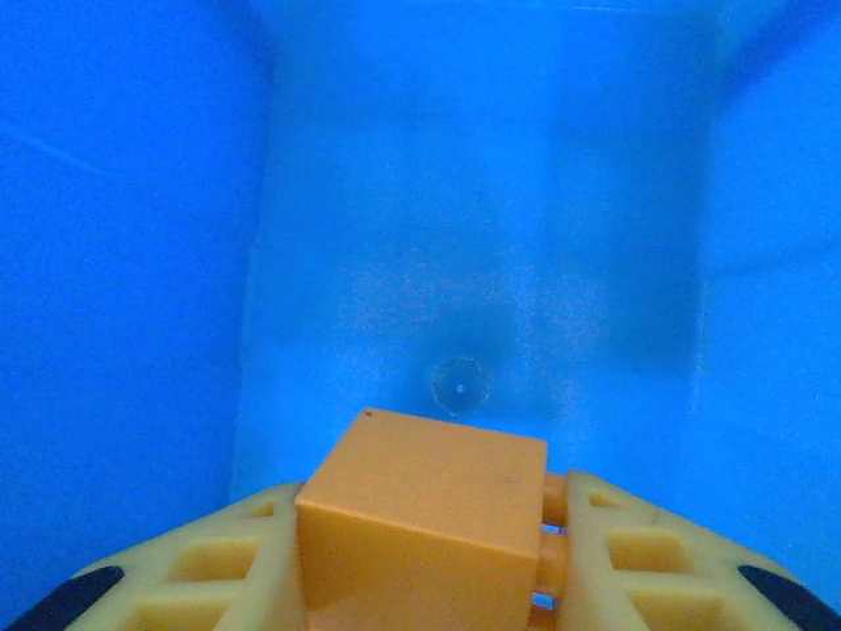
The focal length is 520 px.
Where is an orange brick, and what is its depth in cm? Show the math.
Pixel: (422, 509)
Opposite edges: (298, 520), (540, 520)
Size in the image = 540 - 298 = 242 px
Physical size ≈ 3.6 cm
Depth = focal length × physical size / size in the image = 520 × 3.6 / 242 = 7.7 cm
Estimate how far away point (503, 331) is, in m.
0.144
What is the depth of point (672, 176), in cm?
14.1
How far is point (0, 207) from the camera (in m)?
0.077
